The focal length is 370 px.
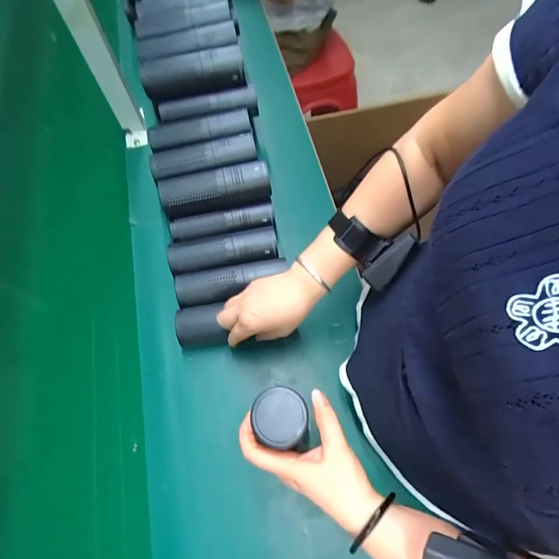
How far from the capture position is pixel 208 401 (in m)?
0.503

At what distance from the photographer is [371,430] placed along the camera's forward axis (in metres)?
0.415

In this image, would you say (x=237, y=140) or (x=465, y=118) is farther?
(x=237, y=140)

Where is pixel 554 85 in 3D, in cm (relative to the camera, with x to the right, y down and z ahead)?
(14.4, -10.1, 19.4)

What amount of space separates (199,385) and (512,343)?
0.411 meters

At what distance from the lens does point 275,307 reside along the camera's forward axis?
1.411 ft

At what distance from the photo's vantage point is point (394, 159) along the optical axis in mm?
399

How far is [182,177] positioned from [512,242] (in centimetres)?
47.2

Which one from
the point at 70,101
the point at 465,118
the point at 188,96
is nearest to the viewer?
the point at 465,118

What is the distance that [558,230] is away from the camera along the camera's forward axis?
174mm

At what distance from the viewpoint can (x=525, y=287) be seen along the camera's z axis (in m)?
0.181

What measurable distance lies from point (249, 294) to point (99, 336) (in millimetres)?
598

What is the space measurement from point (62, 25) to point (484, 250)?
660 millimetres

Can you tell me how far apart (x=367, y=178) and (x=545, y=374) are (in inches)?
11.88

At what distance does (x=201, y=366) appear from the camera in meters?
0.516

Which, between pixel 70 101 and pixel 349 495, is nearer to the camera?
pixel 349 495

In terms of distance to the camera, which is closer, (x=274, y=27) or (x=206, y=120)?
(x=206, y=120)

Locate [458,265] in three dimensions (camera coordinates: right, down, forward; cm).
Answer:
(10.2, -0.8, 21.1)

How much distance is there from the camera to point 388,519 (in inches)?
12.19

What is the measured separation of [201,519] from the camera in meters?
0.458

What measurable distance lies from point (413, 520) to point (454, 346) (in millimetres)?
182

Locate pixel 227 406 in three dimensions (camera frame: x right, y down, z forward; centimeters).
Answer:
(-7.1, 17.2, 50.3)

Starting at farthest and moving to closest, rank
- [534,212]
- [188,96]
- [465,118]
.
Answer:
[188,96] > [465,118] > [534,212]
